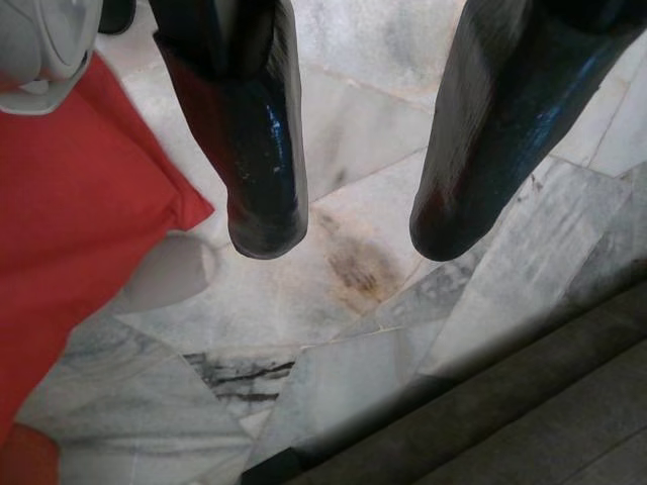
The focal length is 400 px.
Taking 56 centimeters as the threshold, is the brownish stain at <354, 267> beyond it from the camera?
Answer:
Yes
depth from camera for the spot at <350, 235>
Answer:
69.5 centimeters
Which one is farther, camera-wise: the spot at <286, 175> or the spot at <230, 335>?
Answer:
The spot at <230, 335>
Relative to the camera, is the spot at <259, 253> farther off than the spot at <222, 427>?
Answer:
No
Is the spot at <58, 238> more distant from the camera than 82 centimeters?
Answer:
No
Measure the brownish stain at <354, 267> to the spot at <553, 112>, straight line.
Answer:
67.3 centimeters
